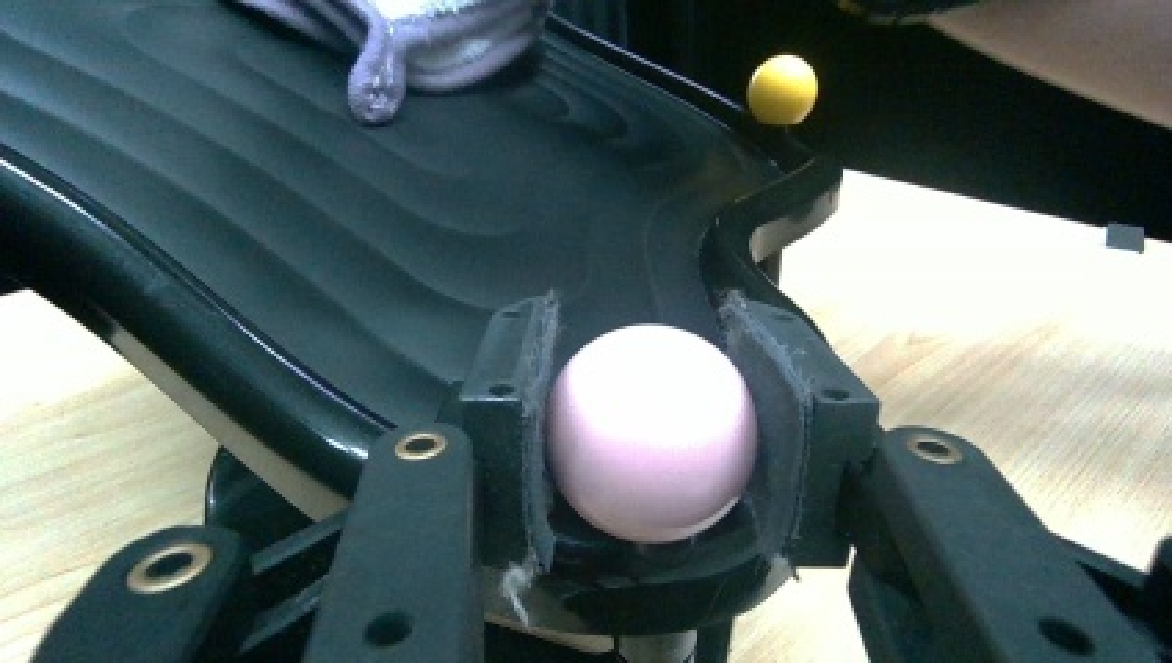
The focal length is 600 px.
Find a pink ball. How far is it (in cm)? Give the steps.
Location: (653, 421)
Edges: (652, 327), (652, 542)
Size in pixels = 542 - 327 = 215 px
Actual size: about 3.2 cm
Distance from the camera = focal length * actual size / size in pixels = 600 * 3.2 / 215 = 8.9 cm
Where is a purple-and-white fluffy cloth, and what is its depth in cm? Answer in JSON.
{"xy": [432, 45], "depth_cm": 23.5}
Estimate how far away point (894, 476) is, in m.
0.067
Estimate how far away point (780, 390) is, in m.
0.084
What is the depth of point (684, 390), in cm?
8.7
